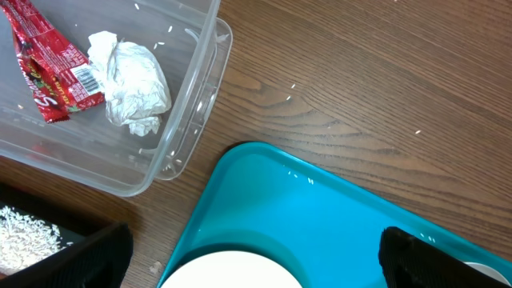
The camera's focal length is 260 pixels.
Q: lateral offset of the red wrapper from the end effector's fingertips. No need to be exact. Tell me briefly.
It's 193 mm left.

Q: lateral offset of the teal tray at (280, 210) from the end effector's fingertips. No need to be exact. Tell me briefly.
It's 28 mm right.

To point my fingers straight at the red wrapper, up or down in my image? Tell me briefly.
Needs to go up.

How far does the TCP still need to travel forward to reach the level of the red wrapper? No need to be exact. Tell me briefly.
182 mm.

What depth would a depth sensor at the camera report for the teal tray? No need to be exact. Tell me briefly.
Its depth is about 306 mm.

